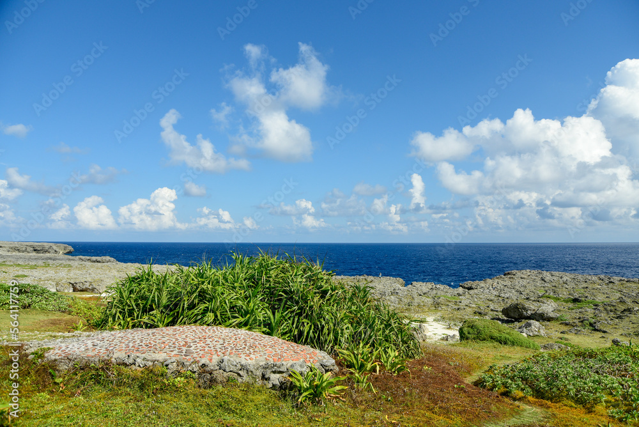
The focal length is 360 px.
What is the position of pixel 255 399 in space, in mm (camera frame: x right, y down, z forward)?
(-1094, 3174, 6078)

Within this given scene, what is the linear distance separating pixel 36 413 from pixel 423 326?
1557cm

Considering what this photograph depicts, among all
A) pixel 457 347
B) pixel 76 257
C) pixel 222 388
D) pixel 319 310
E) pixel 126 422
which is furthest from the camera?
pixel 76 257

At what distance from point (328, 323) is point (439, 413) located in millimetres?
3234

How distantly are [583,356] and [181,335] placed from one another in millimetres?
10063

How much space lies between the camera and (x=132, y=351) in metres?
6.57

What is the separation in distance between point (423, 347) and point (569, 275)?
160 ft

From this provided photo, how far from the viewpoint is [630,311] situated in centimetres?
2275

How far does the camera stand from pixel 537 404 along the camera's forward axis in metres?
7.09

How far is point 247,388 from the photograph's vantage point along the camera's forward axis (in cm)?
634

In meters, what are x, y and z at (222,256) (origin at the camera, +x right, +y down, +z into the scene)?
(-3.16, 1.40, 11.56)

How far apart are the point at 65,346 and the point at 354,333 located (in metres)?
6.22

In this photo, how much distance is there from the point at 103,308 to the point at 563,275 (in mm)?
55633

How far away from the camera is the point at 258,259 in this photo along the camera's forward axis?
36.4ft

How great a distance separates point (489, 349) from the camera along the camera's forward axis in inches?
500

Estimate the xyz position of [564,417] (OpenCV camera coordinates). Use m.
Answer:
(4.39, 3.66, 6.39)

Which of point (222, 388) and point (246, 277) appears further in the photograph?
point (246, 277)

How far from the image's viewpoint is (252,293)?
9.70 meters

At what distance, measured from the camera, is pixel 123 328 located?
29.6 ft

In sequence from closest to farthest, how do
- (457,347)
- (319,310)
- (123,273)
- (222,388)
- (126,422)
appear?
(126,422), (222,388), (319,310), (457,347), (123,273)

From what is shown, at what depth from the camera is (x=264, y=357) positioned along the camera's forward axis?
6.83m

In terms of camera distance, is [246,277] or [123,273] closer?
[246,277]

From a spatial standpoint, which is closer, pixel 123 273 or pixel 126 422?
pixel 126 422
